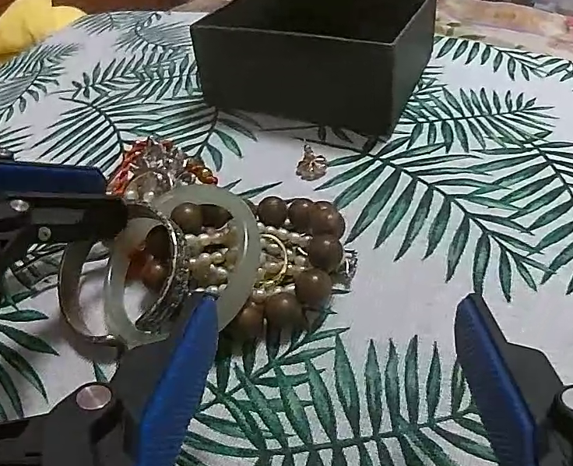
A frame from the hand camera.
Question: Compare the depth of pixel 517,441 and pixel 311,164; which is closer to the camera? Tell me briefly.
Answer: Looks like pixel 517,441.

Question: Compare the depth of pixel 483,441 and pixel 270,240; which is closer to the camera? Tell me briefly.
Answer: Looks like pixel 483,441.

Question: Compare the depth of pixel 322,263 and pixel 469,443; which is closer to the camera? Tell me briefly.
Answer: Looks like pixel 469,443.

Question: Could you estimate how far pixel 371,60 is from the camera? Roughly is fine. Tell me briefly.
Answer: Approximately 9 inches.

